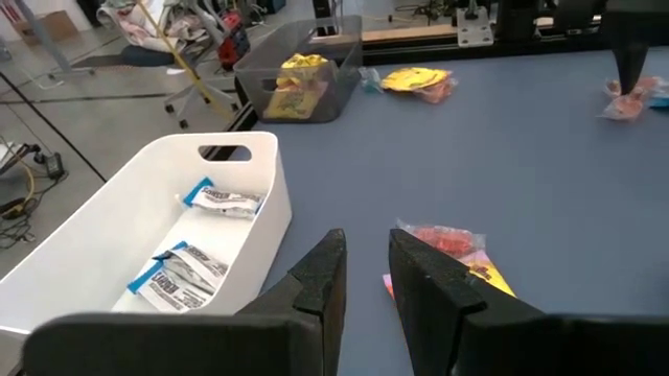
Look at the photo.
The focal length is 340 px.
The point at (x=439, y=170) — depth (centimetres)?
34.0 centimetres.
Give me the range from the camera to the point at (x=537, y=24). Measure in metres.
0.512 metres.
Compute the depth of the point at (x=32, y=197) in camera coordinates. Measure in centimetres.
201.8 centimetres.
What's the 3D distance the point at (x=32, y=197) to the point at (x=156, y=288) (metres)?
2.440 metres.
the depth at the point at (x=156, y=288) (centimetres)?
26.1 centimetres.
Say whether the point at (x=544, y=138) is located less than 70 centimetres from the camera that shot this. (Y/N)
Y.
